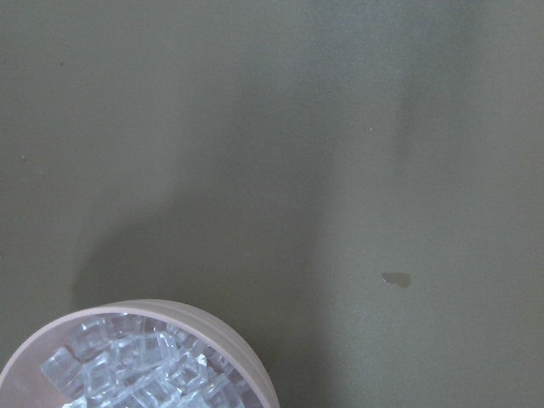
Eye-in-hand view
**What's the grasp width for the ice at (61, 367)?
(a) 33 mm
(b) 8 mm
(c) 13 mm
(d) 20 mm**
a

